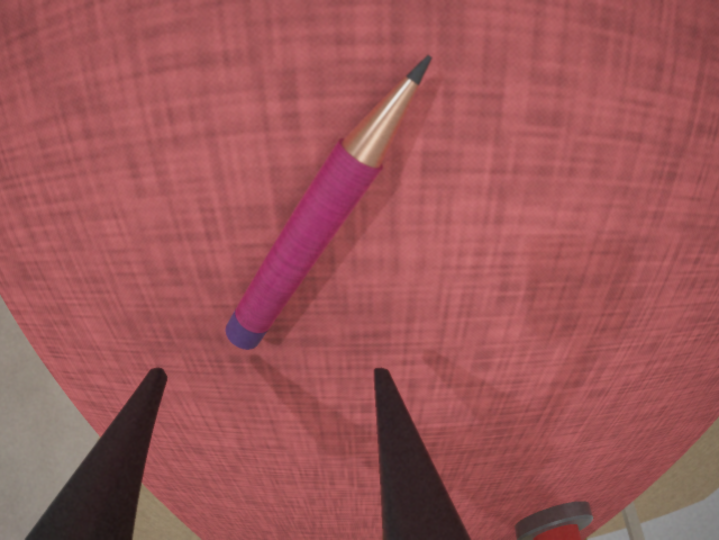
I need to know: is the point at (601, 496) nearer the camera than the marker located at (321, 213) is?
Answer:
no
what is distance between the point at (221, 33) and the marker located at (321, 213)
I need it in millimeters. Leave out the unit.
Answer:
66
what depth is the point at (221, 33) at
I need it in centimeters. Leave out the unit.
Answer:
10.7
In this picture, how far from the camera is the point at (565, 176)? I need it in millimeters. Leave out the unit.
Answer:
137
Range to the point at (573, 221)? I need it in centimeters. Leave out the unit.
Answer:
14.8
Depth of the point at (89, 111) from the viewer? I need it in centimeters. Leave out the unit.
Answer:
11.8
